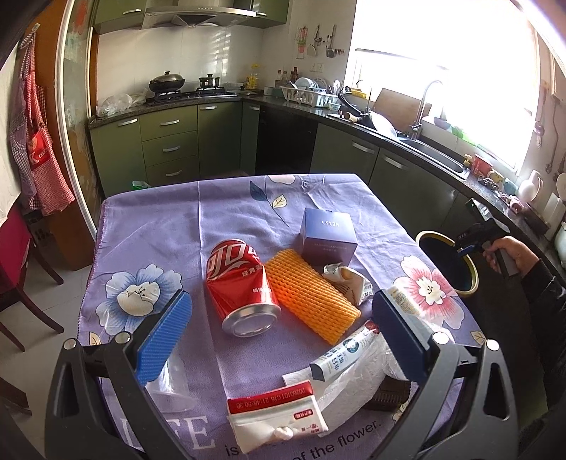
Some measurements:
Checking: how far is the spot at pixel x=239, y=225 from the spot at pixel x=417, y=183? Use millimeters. roughly 769 mm
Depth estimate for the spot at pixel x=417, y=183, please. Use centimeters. I'd estimate 76.1 cm.
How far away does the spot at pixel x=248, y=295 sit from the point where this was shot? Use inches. 8.3 in from the camera.
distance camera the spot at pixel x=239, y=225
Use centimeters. Somewhere near 37.9 cm.
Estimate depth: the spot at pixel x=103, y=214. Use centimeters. It's about 33.9 cm away.
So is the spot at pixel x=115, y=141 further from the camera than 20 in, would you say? Yes
